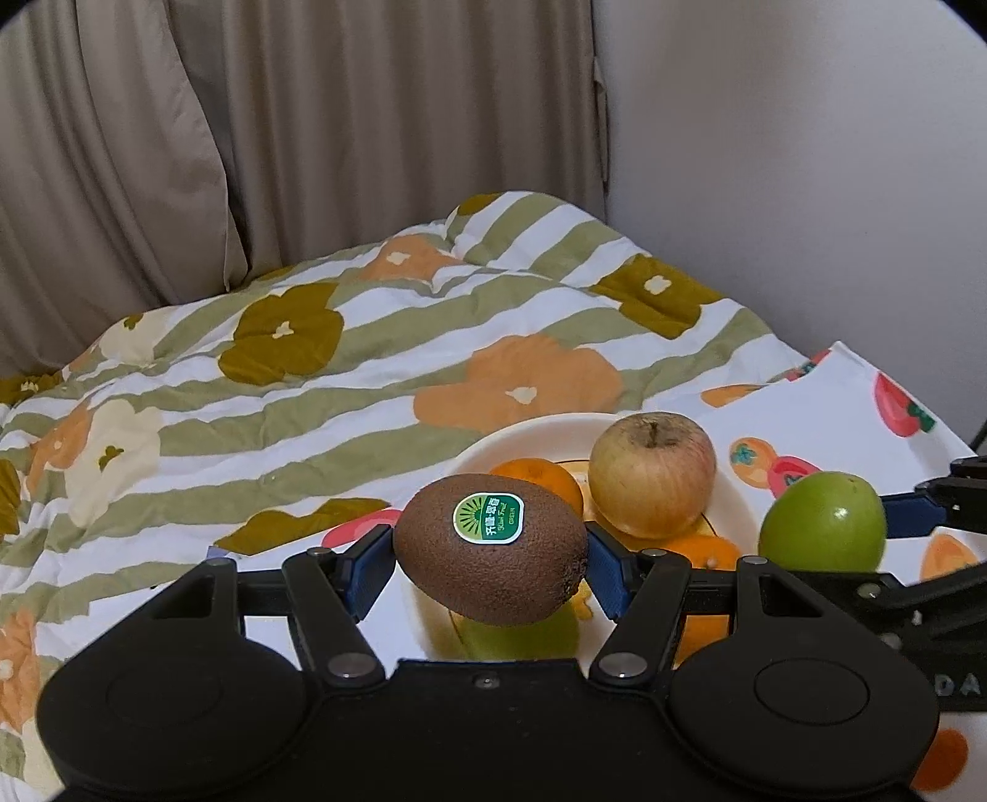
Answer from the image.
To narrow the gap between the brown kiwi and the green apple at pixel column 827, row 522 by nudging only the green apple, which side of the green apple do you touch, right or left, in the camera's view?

Right

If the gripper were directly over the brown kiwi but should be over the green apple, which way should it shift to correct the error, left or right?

Right

